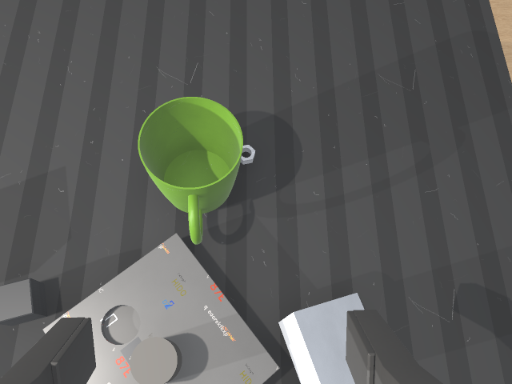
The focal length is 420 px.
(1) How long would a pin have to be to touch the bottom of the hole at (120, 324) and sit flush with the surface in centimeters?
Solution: 0.9
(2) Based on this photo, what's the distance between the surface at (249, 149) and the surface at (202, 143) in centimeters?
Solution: 5.4
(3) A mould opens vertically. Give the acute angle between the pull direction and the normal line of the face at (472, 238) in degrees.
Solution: 0
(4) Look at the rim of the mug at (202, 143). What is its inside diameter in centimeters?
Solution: 9.4
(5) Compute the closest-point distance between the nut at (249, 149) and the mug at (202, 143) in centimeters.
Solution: 1.3
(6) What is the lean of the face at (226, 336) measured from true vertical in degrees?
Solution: 90
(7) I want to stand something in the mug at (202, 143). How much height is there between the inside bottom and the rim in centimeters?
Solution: 9.3
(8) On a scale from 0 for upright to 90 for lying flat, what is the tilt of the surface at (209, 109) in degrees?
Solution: 3
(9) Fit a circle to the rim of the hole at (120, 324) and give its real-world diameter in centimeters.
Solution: 3.6
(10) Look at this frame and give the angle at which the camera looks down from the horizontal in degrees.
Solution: 68
